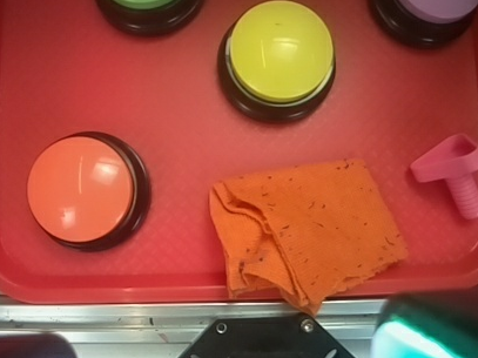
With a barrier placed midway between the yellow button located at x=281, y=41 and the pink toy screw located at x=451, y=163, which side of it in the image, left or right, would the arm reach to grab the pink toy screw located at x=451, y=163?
Right.
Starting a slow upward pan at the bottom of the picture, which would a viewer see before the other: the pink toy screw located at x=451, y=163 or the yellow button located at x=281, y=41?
The pink toy screw.
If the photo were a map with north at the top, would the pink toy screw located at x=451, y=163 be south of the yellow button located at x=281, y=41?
Yes.
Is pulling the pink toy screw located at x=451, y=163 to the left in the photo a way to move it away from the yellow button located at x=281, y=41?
No.
